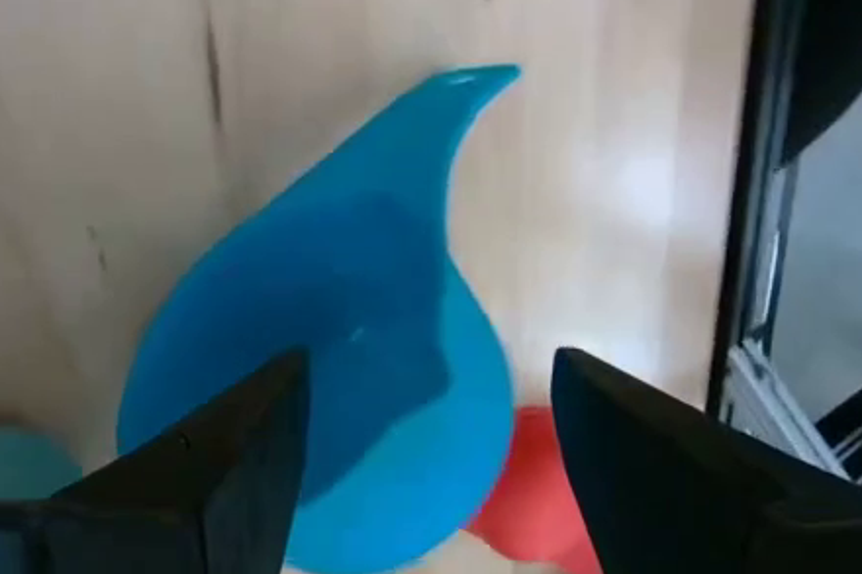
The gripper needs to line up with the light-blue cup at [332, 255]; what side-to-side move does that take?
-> Left by 18 mm.
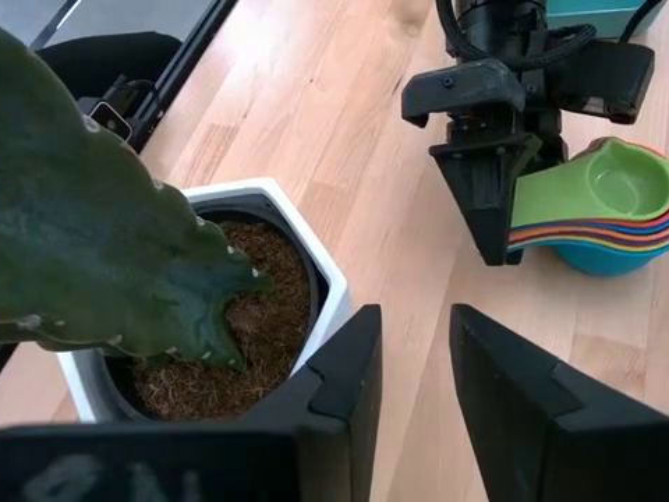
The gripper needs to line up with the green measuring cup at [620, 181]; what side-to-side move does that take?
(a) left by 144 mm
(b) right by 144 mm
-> b
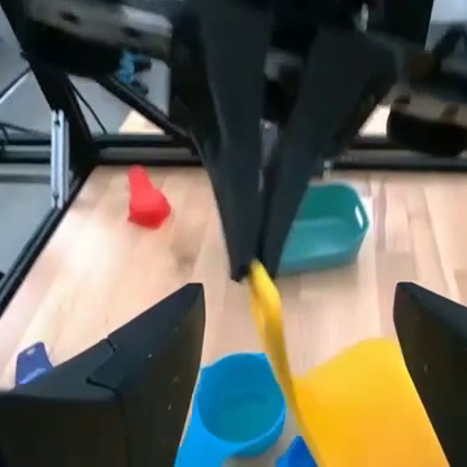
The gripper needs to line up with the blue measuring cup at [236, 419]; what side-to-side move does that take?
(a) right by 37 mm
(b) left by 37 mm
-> b
